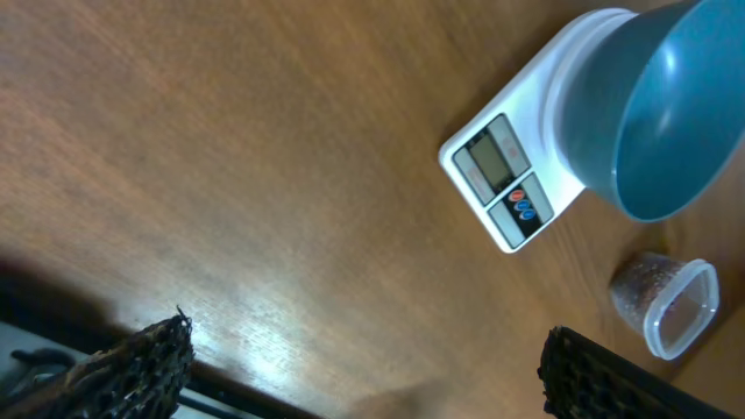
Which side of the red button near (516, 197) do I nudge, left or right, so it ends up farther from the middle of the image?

left

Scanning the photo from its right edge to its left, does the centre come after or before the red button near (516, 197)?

after

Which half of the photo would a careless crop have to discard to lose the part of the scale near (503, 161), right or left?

right

